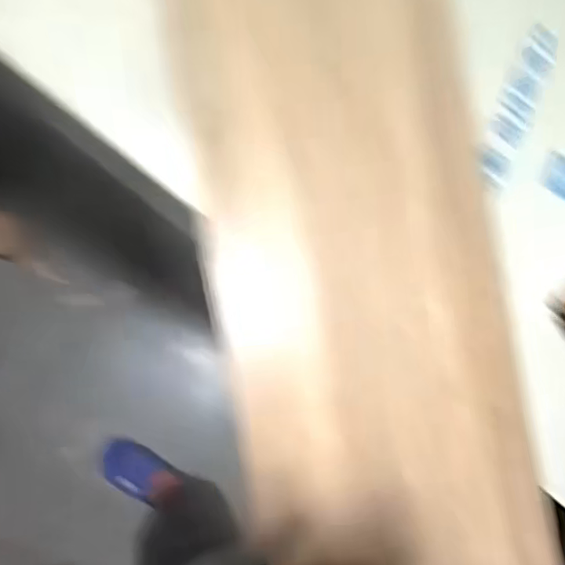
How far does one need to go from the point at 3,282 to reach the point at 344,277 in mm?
1000

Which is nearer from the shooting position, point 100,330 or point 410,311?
point 410,311

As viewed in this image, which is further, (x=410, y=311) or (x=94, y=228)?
(x=94, y=228)

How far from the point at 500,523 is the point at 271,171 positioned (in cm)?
34.2

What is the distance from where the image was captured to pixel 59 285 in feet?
3.988

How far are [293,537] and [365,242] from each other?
24.4cm

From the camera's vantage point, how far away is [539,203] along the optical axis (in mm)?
469

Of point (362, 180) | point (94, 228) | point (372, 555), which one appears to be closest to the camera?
point (372, 555)

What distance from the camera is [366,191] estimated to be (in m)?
0.461

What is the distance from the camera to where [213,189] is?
0.450 meters

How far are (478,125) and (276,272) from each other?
21.1 centimetres

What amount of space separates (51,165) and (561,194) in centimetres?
95.1

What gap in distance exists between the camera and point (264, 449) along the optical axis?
1.366 ft

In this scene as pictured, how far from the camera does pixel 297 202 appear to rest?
1.505ft

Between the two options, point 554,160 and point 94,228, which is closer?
point 554,160

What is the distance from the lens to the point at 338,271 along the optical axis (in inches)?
17.74

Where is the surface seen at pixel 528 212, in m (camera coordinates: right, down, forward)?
(0.208, -0.055, 0.466)

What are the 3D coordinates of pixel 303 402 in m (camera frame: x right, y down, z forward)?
(0.017, 0.098, 0.425)

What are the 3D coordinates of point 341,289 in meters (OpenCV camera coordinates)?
(0.049, 0.009, 0.447)

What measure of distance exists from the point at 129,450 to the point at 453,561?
883 millimetres

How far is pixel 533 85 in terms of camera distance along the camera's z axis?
49.4 cm

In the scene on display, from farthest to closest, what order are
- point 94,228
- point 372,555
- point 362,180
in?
point 94,228 → point 362,180 → point 372,555

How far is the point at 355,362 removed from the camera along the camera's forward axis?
433 millimetres
